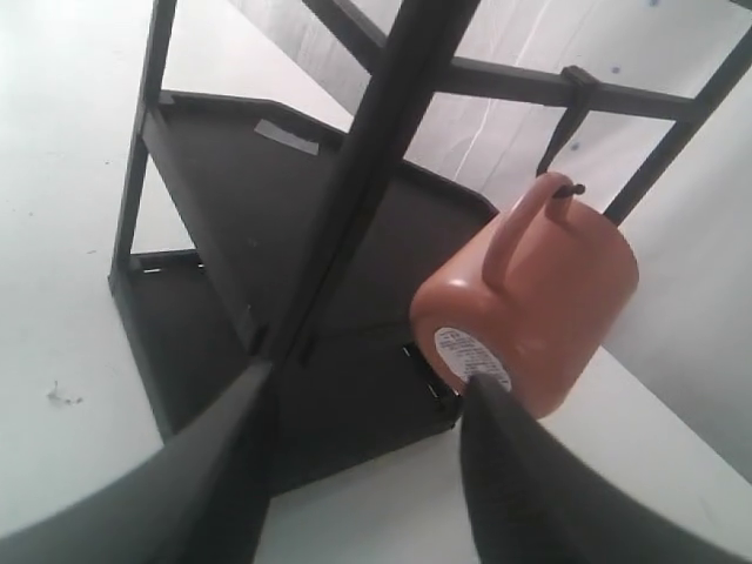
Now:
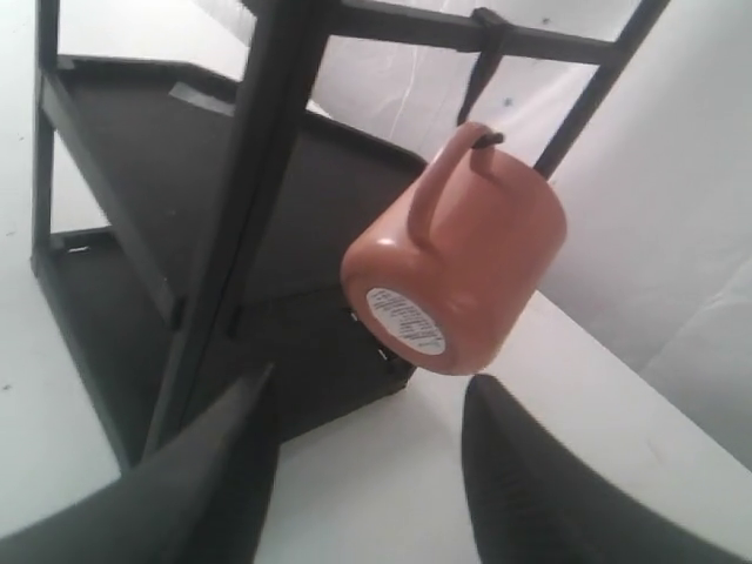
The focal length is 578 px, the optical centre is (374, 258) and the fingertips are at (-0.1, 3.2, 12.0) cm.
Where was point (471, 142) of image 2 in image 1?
[551, 192]
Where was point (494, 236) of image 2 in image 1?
[566, 284]
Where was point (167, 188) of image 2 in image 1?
[251, 219]
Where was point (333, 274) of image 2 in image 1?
[400, 311]
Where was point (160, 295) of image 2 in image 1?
[241, 321]
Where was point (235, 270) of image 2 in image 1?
[317, 302]
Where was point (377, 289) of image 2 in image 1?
[446, 328]
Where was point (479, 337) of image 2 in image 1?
[546, 382]
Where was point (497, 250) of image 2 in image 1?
[569, 298]
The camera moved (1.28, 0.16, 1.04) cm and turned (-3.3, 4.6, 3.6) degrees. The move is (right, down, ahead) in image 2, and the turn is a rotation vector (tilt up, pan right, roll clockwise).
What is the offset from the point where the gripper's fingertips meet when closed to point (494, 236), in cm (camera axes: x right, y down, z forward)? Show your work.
Match in image 1: (566, 284)
Lens distortion: small
Corrected for the turn = (566, 284) rotated by (3.3, -4.6, -3.6) degrees = (516, 240)
Parallax in x = 516 - 494 = 22 px
Pixels from centre = 516 - 374 = 142 px
Depth = (focal length * move right - pixels from centre * move ahead) / parallax = (578 * 1.28 - 142 * 1.04) / 22 = (739.84 - 147.68) / 22 = 592.16 / 22 = 26.9 cm
Right of the camera = (x - centre x) * depth / focal length = (494 - 374) * 26.9 / 578 = 5.6 cm
Down from the camera = (y - centre y) * depth / focal length = (236 - 258) * 26.9 / 578 = -1.0 cm
From the fingertips = (right, down, depth) - fingertips = (5.6, -1.0, 26.9) - (-0.1, 3.2, 12.0) = (5.7, -4.2, 14.9) cm
Between the fingers? no
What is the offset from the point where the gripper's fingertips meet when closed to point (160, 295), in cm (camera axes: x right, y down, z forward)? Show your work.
Match in image 1: (241, 321)
Lens distortion: small
Corrected for the turn = (241, 321) rotated by (3.3, -4.6, -3.6) degrees = (195, 298)
Parallax in x = 195 - 160 = 35 px
Pixels from centre = 195 - 374 = -179 px
Depth = (focal length * move right - pixels from centre * move ahead) / parallax = (578 * 1.28 - (-179) * 1.04) / 35 = (739.84 - (-186.16)) / 35 = 926 / 35 = 26.5 cm
Right of the camera = (x - centre x) * depth / focal length = (160 - 374) * 26.5 / 578 = -9.8 cm
Down from the camera = (y - centre y) * depth / focal length = (295 - 258) * 26.5 / 578 = 1.7 cm
From the fingertips = (right, down, depth) - fingertips = (-9.8, 1.7, 26.5) - (-0.1, 3.2, 12.0) = (-9.7, -1.5, 14.5) cm
Between the fingers? no
